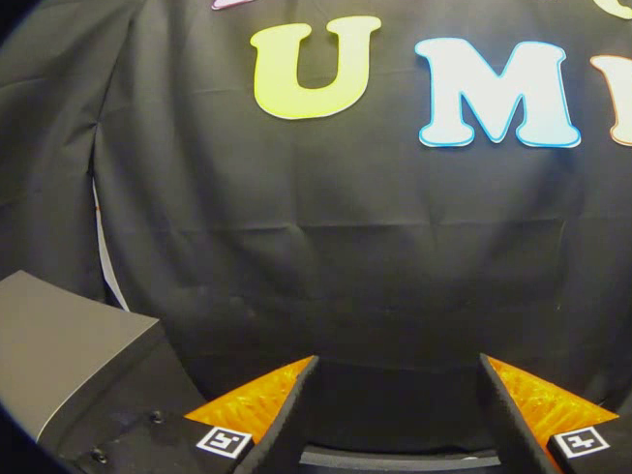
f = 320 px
How far is the black cloth booth wall seen at <399, 266> from me, looking through this camera? Report lengths in mm.

641 mm

How far is point <538, 73> from me, looking through this camera? Report lengths in mm.

467 mm

How far is point <181, 324> from me, looking through this camera? Report lengths in mm.

830 mm

